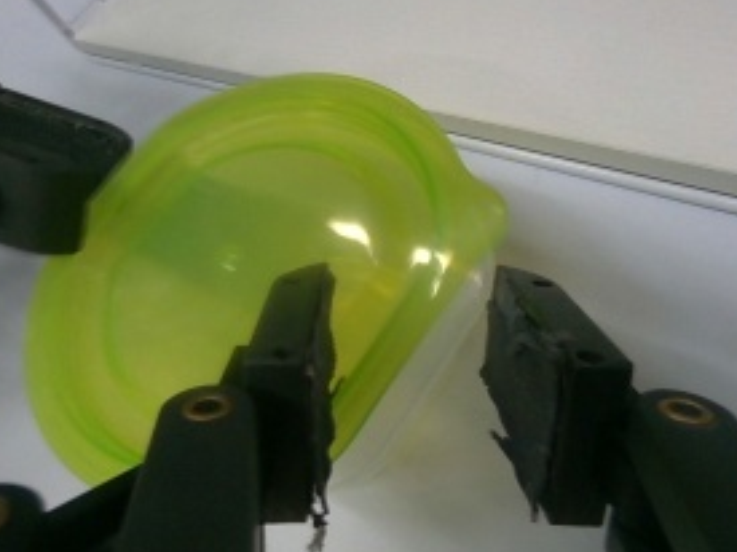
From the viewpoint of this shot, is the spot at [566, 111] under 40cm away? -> yes
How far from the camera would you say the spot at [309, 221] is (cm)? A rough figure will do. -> 12
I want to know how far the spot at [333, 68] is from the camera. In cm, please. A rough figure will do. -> 22
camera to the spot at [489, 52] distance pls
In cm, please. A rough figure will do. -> 20
